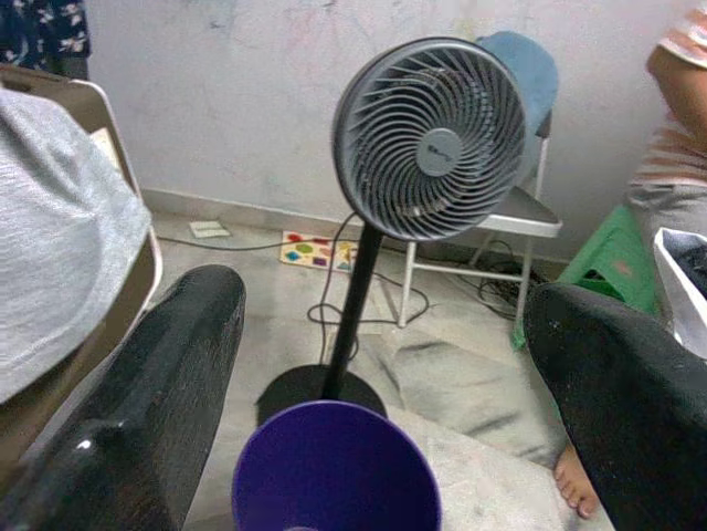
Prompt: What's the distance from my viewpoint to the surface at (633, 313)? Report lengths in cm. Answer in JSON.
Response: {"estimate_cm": 7.8}

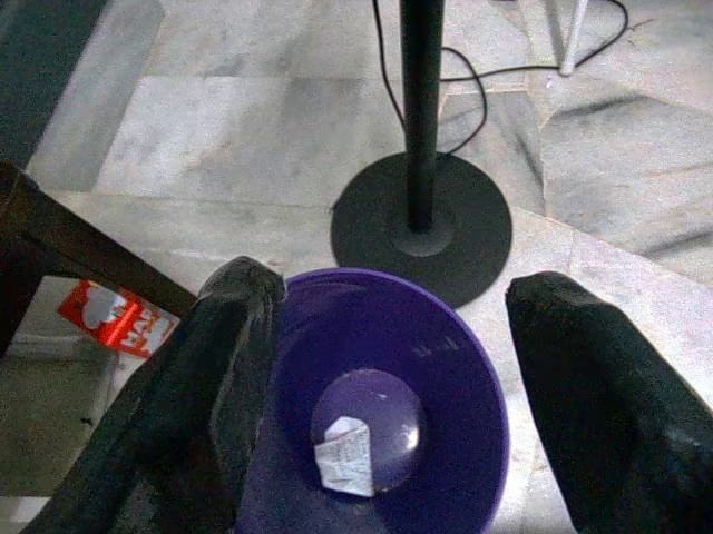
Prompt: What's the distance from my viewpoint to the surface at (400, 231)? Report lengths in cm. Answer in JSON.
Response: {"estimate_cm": 72.2}

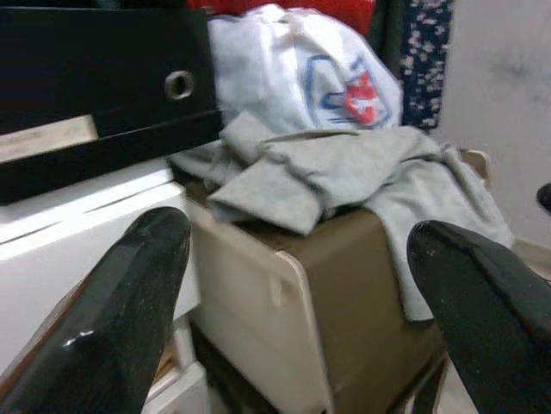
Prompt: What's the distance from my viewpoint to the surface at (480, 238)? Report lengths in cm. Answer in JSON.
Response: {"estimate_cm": 8.0}

